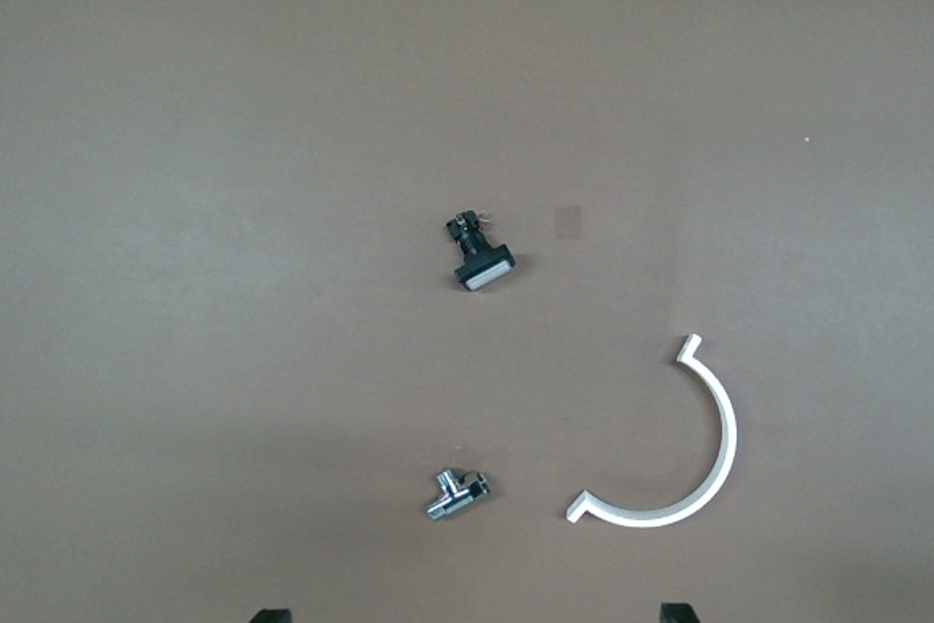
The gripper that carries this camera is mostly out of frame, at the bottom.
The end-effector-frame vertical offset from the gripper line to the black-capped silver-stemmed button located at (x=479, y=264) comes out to 13.3 centimetres up.
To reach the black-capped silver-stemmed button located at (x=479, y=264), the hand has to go left.
